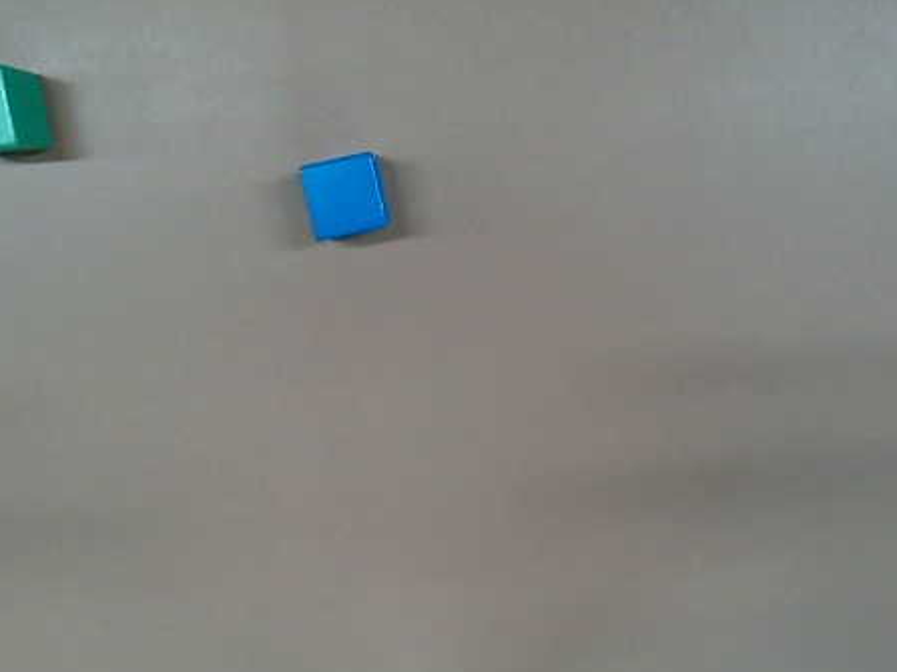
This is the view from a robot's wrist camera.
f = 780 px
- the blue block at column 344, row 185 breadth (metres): 0.051
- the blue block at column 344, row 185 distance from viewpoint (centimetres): 51.4
